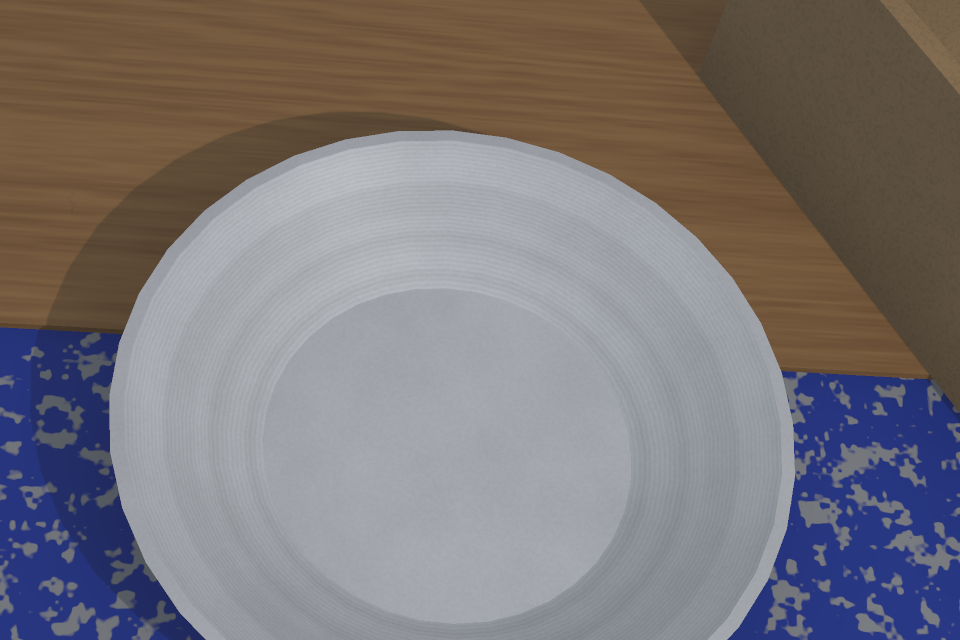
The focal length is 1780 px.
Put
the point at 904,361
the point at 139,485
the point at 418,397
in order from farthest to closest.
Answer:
the point at 904,361
the point at 418,397
the point at 139,485

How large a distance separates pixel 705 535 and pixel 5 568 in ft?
0.505

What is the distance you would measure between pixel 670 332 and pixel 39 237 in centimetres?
15.3

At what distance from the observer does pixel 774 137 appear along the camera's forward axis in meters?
0.462

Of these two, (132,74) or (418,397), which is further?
(132,74)

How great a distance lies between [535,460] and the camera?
411 mm

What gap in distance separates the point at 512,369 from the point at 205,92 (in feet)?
0.361

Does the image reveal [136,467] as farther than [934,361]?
No

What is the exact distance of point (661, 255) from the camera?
42.7 centimetres

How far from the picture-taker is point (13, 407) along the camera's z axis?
40.6 cm

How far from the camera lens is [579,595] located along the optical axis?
15.52 inches

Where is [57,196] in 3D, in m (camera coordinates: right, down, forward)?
(-0.103, -0.030, 0.433)

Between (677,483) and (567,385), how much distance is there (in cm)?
3.6

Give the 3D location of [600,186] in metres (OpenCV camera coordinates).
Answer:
(0.029, -0.032, 0.431)

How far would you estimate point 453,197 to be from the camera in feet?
1.416

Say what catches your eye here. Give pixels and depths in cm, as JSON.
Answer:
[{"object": "plate", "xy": [449, 406], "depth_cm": 41.5}]

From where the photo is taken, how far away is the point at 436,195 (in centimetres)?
43.1

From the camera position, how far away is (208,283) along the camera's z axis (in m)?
0.407
